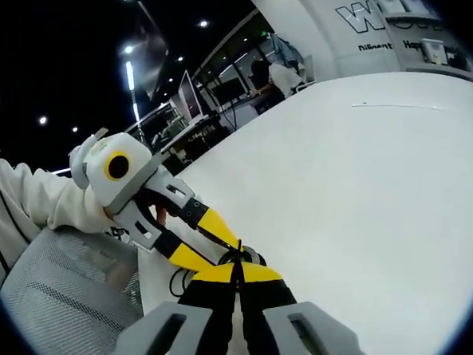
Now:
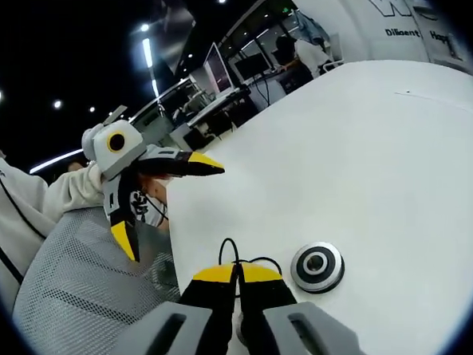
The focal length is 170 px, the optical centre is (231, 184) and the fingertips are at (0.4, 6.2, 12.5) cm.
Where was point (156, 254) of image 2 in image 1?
[132, 273]
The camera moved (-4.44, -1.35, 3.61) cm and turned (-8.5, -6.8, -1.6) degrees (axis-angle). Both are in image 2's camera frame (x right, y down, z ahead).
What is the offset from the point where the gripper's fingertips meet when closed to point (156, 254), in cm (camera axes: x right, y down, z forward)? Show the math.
Same point in image 1: (132, 273)
Lens distortion: too large to triangulate
Depth: about 24.8 cm
Right of the camera: about -12.6 cm
Down from the camera: about 11.7 cm
Offset = (right, down, depth) - fingertips = (-12.6, 11.7, 24.8) - (0.4, 6.2, 12.5) = (-13.0, 5.5, 12.3) cm
If I closed now, would that point be between the fingertips? no
